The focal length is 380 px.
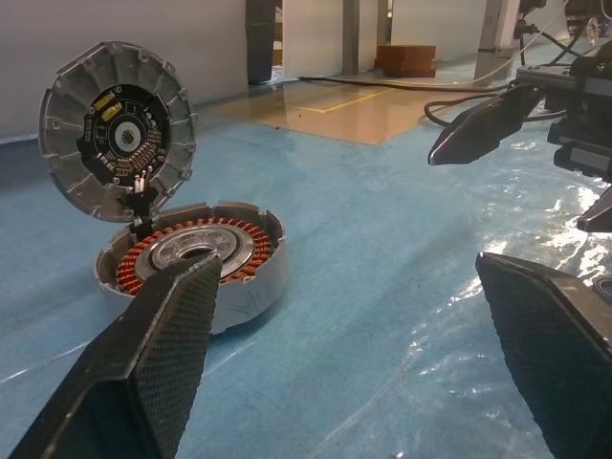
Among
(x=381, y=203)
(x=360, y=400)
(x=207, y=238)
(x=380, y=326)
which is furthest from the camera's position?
(x=381, y=203)

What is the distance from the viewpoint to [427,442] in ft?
0.428

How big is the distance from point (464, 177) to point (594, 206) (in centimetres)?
19.6

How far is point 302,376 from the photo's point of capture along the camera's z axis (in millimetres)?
156

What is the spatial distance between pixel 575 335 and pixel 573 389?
0.010 metres

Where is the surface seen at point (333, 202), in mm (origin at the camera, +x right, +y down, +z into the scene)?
(19, -24, 301)

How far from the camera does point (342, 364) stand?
0.526ft

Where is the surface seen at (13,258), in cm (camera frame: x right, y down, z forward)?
(-19.6, 1.8, 24.6)

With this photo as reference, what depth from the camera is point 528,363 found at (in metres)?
0.082

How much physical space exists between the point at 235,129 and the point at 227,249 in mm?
360

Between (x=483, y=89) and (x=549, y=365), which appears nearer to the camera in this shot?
(x=549, y=365)

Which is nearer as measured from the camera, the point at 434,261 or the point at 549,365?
the point at 549,365

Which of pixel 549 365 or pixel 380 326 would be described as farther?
pixel 380 326

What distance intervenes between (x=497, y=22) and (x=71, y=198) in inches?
27.50

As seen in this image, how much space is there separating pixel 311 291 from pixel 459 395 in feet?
0.287

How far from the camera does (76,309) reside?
19.8cm

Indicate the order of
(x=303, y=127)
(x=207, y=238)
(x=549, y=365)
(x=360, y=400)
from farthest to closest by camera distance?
(x=303, y=127) > (x=207, y=238) > (x=360, y=400) > (x=549, y=365)

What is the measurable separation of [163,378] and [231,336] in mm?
111

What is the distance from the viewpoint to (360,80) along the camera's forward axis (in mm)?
827

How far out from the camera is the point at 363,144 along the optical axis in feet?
1.419

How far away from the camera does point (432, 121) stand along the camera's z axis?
1.678 ft

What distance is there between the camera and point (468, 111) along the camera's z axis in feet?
0.651

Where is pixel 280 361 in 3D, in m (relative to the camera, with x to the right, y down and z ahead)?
(-0.012, 0.056, 0.163)
